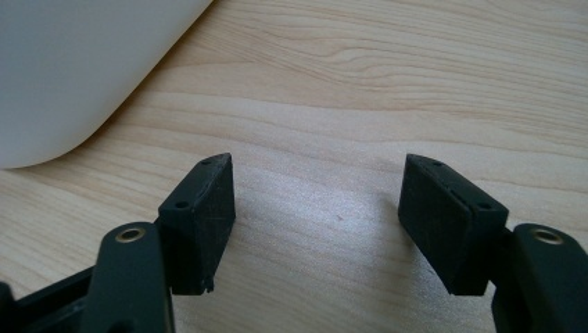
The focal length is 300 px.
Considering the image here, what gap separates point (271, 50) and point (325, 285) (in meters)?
0.109

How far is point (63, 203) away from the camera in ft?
0.355

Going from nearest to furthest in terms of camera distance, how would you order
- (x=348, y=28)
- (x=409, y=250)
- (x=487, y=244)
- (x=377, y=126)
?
(x=487, y=244) → (x=409, y=250) → (x=377, y=126) → (x=348, y=28)

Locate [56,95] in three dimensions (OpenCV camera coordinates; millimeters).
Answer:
(-75, -23, 95)

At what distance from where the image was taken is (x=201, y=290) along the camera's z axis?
2.70 inches

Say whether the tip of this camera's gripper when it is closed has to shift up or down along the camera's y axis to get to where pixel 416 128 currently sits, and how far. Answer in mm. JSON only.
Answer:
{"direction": "up", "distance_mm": 22}

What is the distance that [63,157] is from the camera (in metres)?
0.118

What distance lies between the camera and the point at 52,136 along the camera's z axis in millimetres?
101

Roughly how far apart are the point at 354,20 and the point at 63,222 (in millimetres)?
159

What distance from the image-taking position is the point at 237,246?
10.1 cm

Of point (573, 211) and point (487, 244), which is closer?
point (487, 244)

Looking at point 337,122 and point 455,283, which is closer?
point 455,283

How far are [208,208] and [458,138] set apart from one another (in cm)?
10.3

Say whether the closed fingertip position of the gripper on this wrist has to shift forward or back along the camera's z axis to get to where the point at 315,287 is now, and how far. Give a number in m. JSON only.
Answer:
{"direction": "back", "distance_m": 0.018}

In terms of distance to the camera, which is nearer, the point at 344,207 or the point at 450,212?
the point at 450,212

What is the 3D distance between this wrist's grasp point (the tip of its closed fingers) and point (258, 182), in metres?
0.022

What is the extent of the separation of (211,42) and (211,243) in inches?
4.46

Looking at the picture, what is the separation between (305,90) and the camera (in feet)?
0.442

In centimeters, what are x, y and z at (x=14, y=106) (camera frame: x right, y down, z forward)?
(-8.2, -1.8, 8.8)

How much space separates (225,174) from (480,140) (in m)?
0.103

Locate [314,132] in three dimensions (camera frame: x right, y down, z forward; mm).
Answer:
(8, -14, 124)

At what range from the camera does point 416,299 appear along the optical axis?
0.306ft

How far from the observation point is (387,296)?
9.4 cm

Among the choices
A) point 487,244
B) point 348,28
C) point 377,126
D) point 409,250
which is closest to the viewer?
point 487,244

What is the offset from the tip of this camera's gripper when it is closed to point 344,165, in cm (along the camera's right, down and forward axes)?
(1.1, -0.7, 0.4)

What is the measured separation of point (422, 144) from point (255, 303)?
8.6 cm

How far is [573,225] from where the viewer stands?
0.105 m
